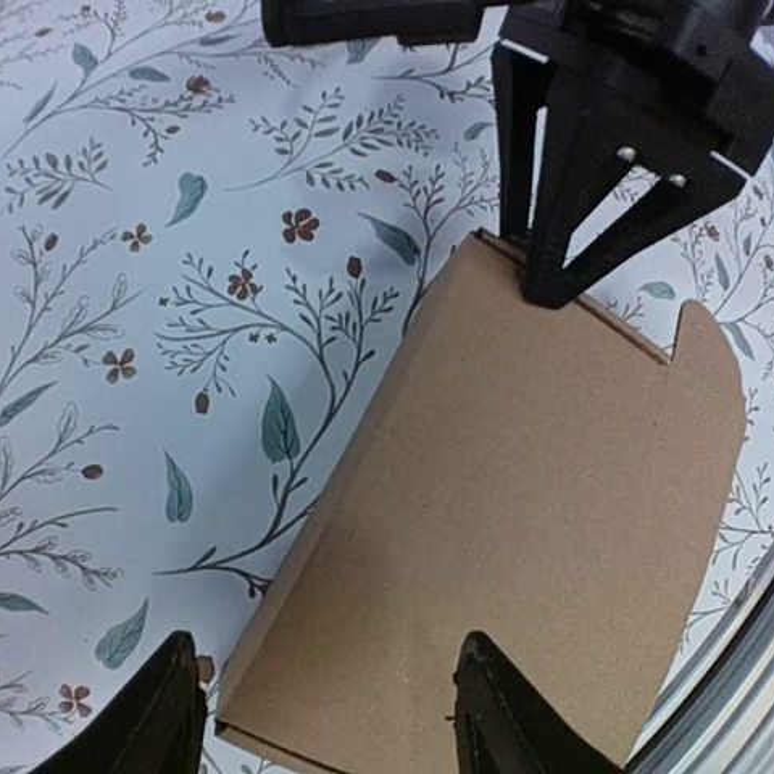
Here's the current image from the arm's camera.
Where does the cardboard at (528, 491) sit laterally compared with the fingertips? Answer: 6.1 centimetres right, more or less.
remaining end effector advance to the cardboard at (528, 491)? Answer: 6.8 centimetres from the fingertips.
